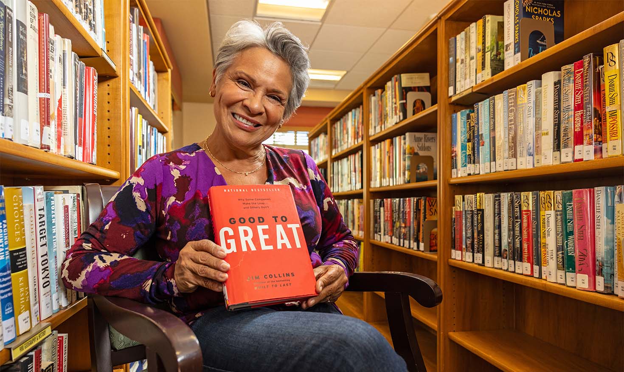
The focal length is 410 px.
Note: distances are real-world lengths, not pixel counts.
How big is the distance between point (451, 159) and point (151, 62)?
1.78m

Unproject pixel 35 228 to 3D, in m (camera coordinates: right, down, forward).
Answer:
(-0.61, 0.09, 0.90)

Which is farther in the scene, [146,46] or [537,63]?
[146,46]

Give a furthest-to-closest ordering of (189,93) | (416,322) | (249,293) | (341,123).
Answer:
(189,93), (341,123), (416,322), (249,293)

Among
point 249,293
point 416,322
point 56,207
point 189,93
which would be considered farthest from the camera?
point 189,93

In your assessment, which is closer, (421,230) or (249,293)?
(249,293)

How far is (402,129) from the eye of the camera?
2.60 meters

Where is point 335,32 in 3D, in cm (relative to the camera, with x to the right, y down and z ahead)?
(23, -153, 406)

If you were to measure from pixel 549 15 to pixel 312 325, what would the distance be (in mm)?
1483

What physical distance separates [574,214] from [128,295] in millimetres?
1251

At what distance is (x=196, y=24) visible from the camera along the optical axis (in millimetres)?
3693

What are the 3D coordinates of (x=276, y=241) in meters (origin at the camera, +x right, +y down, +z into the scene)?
(-0.08, 0.13, 0.93)

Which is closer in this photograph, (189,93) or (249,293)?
(249,293)

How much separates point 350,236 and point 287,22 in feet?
10.1

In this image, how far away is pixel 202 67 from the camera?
16.0 feet

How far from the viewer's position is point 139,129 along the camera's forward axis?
1973 millimetres

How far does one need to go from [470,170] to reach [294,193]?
93 centimetres

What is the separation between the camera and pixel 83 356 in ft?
4.48

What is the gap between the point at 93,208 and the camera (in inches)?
43.0

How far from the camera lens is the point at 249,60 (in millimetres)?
1122

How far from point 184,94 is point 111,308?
574 centimetres

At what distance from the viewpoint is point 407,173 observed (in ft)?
7.96

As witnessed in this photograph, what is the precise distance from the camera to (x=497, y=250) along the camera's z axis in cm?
159
